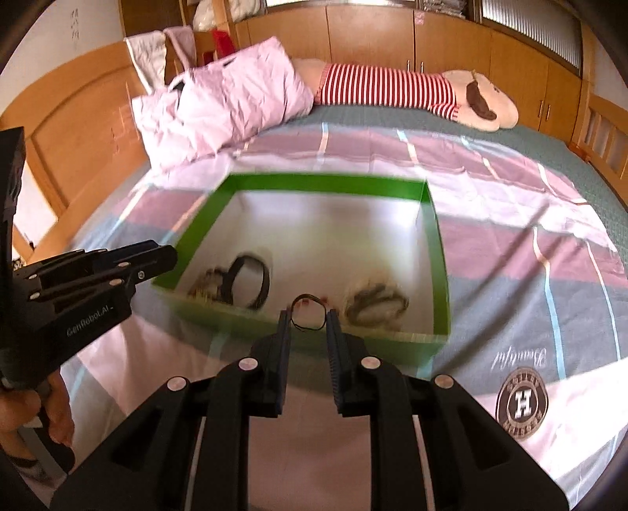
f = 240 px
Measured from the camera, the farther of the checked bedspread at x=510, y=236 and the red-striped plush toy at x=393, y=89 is the red-striped plush toy.
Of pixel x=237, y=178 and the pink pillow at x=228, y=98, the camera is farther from the pink pillow at x=228, y=98.
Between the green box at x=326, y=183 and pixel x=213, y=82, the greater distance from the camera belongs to pixel x=213, y=82.
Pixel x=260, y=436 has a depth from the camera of 6.7 inches.
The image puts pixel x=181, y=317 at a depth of 9.9 inches.
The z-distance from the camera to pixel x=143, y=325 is 10.0 inches.
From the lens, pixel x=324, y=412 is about 7.2 inches away.
